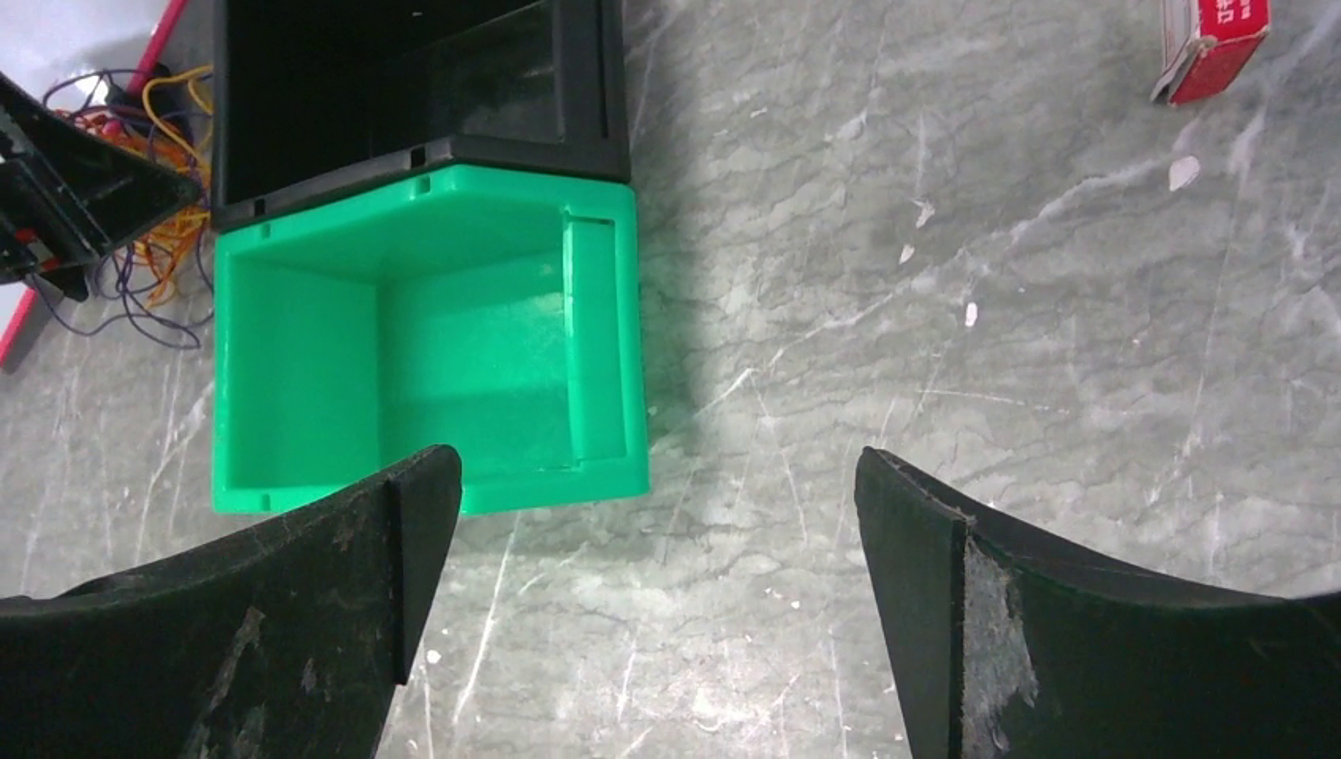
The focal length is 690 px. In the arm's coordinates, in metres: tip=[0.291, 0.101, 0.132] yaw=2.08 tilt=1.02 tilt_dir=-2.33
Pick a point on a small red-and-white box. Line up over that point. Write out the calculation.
Small red-and-white box: pixel (1210, 40)
Spot straight below the gripper: (809, 448)
Error right in the picture ~ 0.122 m
Error up in the picture ~ 0.112 m
Picture right, in the arm's axes = (cos(yaw), sin(yaw)) = (cos(2.08), sin(2.08)) = (-0.487, 0.873)
Picture up, in the arm's axes = (-sin(yaw), cos(yaw)) = (-0.873, -0.487)
Move = error right * picture right + error up * picture up = 0.122 * (-0.487, 0.873) + 0.112 * (-0.873, -0.487) = (-0.157, 0.052) m
New position = tip + move = (0.291, 0.101) + (-0.157, 0.052) = (0.134, 0.153) m
Length of the move = sqrt((-0.157)**2 + 0.052**2) = 0.165 m
Lined up already (within 0.02 m)? 0.165 >= 0.02, so no
